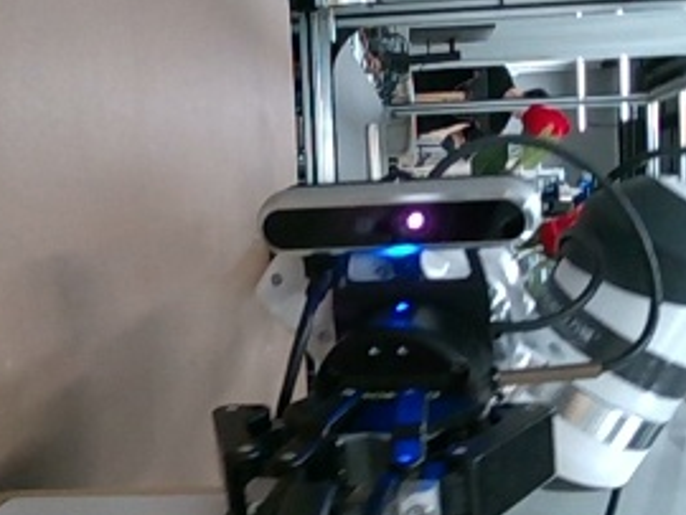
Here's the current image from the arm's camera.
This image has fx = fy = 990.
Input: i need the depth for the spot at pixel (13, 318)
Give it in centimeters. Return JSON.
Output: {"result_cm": 45.6}
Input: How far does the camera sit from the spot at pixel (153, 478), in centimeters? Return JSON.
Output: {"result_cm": 66.8}
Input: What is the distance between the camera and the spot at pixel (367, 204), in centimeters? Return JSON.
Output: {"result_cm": 39.6}
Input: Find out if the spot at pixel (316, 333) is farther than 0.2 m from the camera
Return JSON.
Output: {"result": true}
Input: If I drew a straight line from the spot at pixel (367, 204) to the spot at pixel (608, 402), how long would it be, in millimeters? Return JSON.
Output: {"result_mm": 225}
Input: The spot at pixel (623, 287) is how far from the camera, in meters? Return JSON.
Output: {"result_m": 0.529}
